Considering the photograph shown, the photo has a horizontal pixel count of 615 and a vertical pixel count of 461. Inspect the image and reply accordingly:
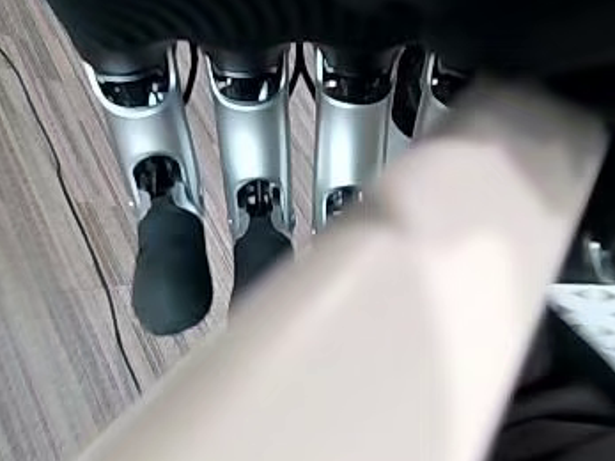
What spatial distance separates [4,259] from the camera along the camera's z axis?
0.84m

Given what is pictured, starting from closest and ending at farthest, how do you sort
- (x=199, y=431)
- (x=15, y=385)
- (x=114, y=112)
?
(x=199, y=431), (x=114, y=112), (x=15, y=385)

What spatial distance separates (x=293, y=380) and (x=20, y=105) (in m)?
1.11

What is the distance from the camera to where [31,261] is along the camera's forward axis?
2.838ft

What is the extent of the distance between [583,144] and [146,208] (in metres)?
0.09

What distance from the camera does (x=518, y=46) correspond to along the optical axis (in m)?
0.06

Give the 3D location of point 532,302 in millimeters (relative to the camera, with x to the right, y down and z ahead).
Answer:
(25, 8, 61)

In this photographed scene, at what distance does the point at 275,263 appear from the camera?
0.12 meters

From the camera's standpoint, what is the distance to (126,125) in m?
0.12

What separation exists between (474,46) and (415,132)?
0.199 feet

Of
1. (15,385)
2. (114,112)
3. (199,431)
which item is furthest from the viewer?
(15,385)

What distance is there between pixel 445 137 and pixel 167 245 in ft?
0.21

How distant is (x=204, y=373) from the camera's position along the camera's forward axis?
0.171 feet

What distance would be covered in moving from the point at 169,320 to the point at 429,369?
0.05 meters

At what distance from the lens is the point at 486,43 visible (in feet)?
0.21

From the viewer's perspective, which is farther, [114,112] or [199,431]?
[114,112]

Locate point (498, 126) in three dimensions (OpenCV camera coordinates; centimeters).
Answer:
(2.2, -1.2, 6.4)

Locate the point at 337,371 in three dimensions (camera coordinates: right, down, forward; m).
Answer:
(0.003, 0.013, 0.051)

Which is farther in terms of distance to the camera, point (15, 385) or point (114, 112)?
point (15, 385)

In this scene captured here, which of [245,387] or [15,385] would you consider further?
[15,385]

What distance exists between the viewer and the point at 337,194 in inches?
5.50

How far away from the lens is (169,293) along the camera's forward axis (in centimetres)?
9.6

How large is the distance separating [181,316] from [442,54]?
5.9 centimetres
